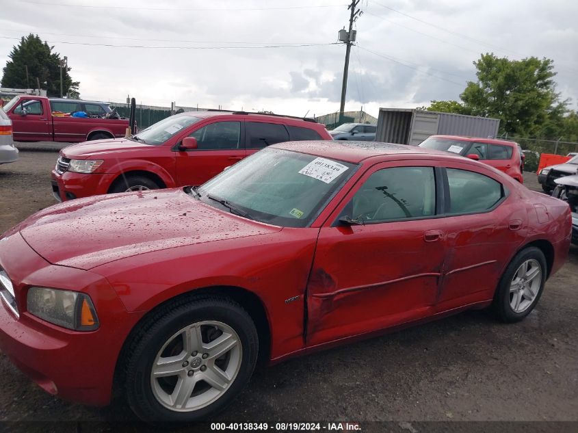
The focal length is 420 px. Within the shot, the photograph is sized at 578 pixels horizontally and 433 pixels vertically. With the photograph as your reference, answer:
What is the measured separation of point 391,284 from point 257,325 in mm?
977

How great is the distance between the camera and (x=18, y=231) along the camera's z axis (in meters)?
2.59

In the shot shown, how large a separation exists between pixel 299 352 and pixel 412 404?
2.58ft

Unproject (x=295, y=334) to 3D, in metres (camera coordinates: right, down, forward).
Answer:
(0.04, 0.71, 2.55)

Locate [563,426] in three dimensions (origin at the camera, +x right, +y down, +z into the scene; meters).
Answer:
(1.68, 1.29, 2.59)

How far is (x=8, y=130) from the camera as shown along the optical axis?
29.1 feet

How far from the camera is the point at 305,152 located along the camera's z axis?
3311 millimetres

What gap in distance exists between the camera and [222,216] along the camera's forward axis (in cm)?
276

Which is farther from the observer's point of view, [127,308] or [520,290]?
[520,290]

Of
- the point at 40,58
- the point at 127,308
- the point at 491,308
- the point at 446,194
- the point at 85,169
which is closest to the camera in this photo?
the point at 127,308

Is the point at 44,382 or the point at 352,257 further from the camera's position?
the point at 352,257

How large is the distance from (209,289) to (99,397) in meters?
0.72

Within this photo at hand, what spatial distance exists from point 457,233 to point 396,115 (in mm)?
12955

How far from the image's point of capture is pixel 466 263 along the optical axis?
3.27 m

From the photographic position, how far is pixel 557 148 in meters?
24.2

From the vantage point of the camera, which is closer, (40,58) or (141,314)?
(141,314)

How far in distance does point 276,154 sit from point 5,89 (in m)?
39.6

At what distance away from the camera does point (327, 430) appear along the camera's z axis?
2.38m

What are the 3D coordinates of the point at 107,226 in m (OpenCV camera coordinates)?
(-1.10, 0.06, 2.57)

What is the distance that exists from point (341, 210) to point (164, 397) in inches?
58.0

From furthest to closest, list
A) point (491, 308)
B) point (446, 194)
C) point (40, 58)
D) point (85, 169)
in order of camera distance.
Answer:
point (40, 58)
point (85, 169)
point (491, 308)
point (446, 194)

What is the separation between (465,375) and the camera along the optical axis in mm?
3031

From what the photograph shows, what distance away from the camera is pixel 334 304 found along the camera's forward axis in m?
2.64
